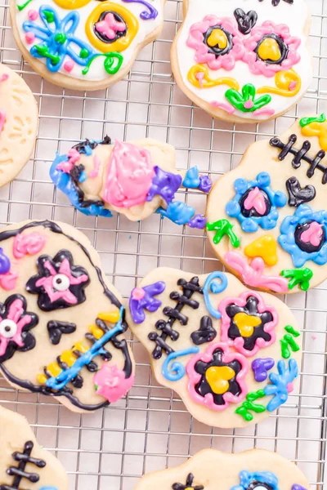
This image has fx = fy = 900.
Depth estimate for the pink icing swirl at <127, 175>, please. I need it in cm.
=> 41.3 cm.
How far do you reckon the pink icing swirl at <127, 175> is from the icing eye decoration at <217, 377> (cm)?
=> That's roughly 10.3 cm.
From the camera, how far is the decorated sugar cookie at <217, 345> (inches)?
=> 16.6 in or so.
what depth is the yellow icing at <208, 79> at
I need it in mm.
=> 432 mm or so.
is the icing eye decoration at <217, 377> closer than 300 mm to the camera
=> Nope
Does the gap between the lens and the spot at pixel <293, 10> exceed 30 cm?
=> Yep
